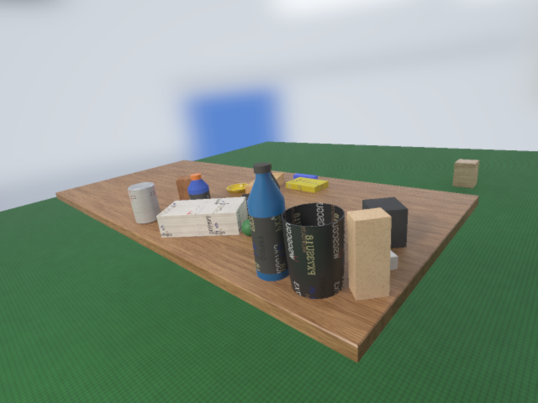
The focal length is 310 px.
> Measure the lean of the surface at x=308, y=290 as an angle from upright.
4°.
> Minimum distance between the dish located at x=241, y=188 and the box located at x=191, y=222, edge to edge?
0.219 m.
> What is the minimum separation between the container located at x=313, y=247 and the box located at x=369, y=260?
0.004 m.
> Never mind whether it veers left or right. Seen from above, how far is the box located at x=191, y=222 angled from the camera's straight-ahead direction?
80°.
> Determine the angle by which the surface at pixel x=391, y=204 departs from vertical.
90°.
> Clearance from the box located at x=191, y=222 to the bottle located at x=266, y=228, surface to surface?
0.166 m.
